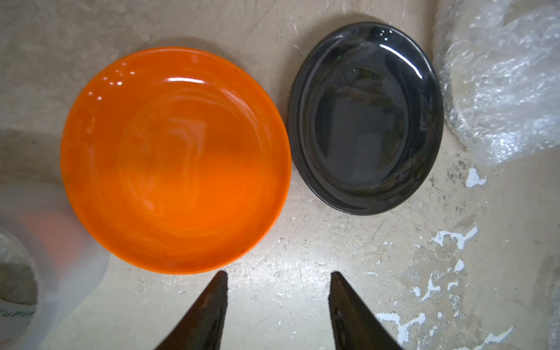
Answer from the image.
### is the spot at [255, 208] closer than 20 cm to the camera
yep

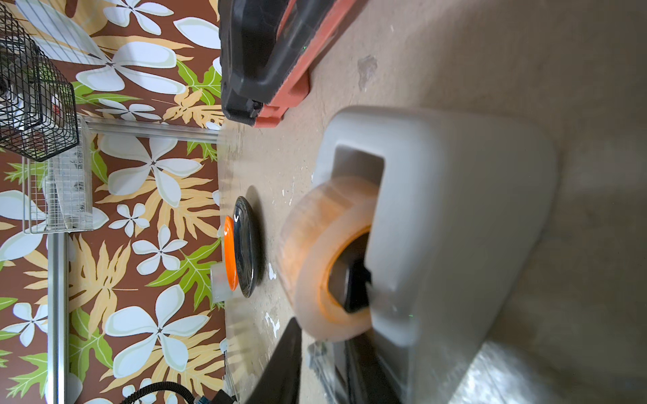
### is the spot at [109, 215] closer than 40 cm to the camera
nope

